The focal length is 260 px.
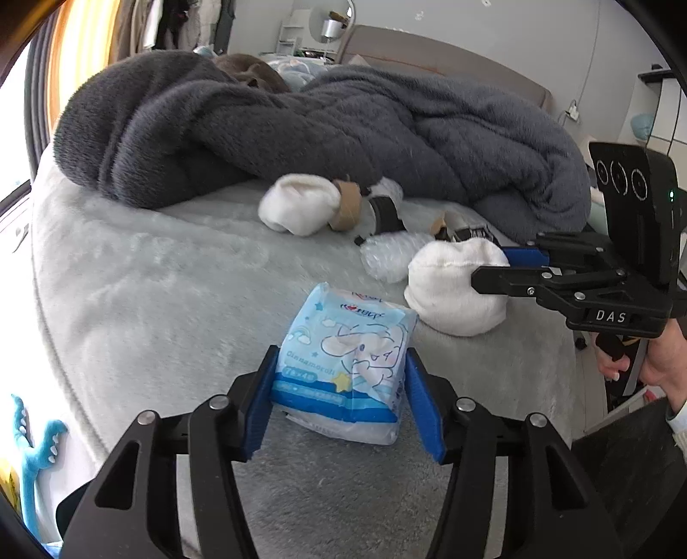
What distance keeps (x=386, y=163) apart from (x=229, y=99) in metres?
0.193

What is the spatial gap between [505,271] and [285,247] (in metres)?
0.157

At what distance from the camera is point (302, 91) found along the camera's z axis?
438 mm

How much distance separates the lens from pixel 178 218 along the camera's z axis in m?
0.202

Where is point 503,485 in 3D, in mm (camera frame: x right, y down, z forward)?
(89, 111, 93)

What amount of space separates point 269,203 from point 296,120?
0.388ft

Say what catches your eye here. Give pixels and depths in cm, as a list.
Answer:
- white sock (451, 293): 15.9 cm
- blue tissue pack (348, 361): 10.5 cm
- bed (150, 293): 13.6 cm
- dark blanket (300, 128): 23.7 cm

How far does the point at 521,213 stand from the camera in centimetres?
30.9

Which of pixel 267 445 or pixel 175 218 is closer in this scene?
pixel 267 445

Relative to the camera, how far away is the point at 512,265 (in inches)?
6.37

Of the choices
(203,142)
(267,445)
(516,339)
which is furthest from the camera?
(203,142)

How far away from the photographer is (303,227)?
207mm

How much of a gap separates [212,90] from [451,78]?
0.392 metres

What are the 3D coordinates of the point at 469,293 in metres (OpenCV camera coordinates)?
(0.083, 0.006, 0.157)

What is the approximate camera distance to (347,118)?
0.303 metres

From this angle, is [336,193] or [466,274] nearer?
[466,274]

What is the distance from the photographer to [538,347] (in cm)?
17.4

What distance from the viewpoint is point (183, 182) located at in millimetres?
213
